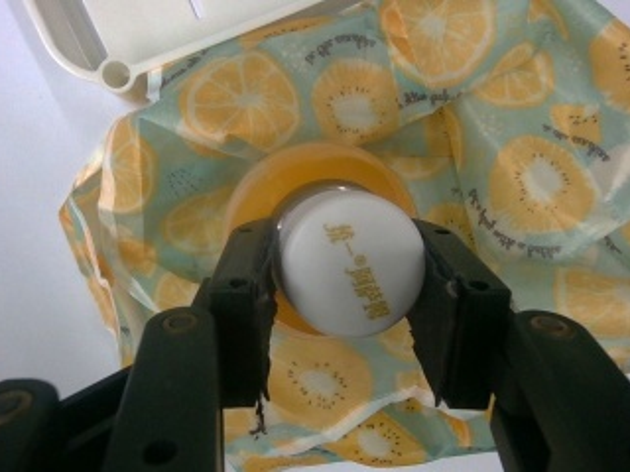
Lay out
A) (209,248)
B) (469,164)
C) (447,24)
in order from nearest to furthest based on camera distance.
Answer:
(447,24), (469,164), (209,248)

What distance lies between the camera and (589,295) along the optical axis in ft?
0.589

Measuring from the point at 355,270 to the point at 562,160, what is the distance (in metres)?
0.157

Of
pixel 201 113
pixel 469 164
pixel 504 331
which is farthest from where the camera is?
pixel 469 164

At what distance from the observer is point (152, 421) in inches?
2.01

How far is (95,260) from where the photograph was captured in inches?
7.57

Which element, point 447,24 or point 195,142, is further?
point 447,24

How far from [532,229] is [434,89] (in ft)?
0.257

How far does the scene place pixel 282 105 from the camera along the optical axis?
171mm

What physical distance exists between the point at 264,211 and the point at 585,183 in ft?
0.501

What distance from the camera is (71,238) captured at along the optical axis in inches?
8.92

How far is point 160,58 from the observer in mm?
193

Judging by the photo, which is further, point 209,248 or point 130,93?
point 209,248

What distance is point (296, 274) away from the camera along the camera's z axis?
0.090 meters

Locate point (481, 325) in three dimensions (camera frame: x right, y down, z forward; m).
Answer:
(0.030, 0.016, 0.078)

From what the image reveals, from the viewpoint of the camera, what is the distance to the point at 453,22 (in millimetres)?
190

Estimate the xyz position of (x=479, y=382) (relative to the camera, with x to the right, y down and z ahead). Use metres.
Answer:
(0.031, 0.028, 0.082)

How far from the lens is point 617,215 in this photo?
0.622ft

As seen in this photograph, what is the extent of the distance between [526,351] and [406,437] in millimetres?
155

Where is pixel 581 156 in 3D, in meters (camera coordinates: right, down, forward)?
(0.121, -0.036, 0.200)

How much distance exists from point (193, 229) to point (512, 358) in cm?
18.9

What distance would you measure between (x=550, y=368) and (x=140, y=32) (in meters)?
0.241
